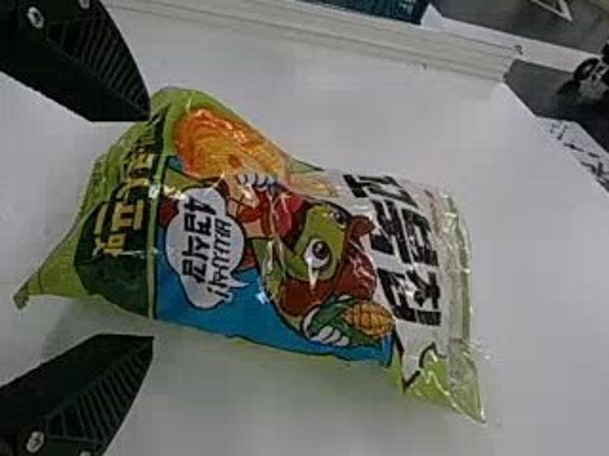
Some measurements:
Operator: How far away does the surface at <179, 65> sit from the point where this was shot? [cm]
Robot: 38.7 cm
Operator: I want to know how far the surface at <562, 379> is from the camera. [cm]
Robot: 26.6 cm
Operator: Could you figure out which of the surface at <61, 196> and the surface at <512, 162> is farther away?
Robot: the surface at <512, 162>
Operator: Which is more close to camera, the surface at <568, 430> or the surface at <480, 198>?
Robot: the surface at <568, 430>
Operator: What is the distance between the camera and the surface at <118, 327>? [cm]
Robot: 21.0 cm
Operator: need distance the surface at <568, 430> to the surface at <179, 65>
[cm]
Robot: 41.2 cm
